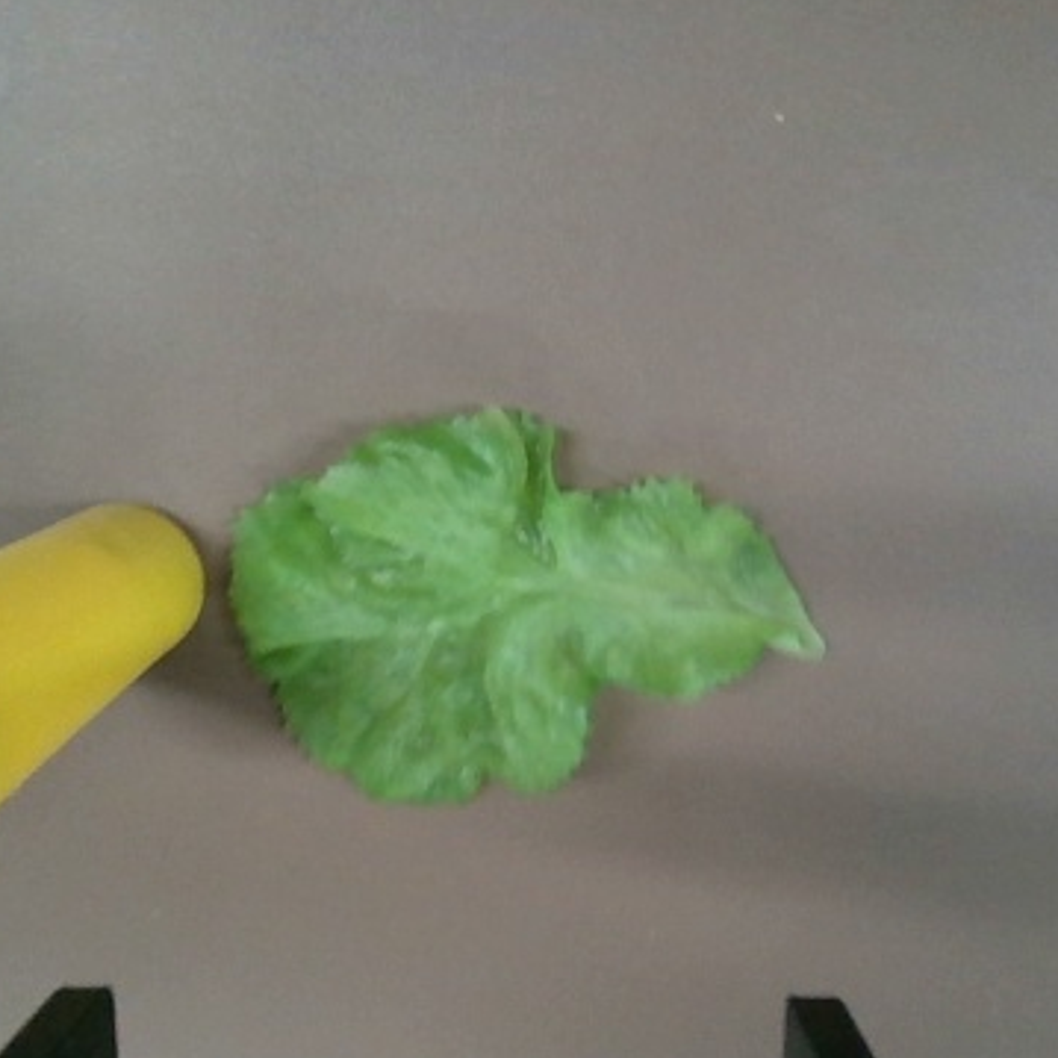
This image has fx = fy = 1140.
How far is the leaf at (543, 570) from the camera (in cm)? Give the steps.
Actual span ~ 13.8 cm
Edge pixels: (277, 702), (699, 493)
Span in pixels = sqrt((699 - 277)**2 + (702 - 493)**2) = 471 px
Distance = focal length * actual span / span in pixels = 1140 * 13.8 / 471 = 33.4 cm
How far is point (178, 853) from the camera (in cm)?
36.9
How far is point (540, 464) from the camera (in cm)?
32.0
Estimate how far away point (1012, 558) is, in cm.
33.0
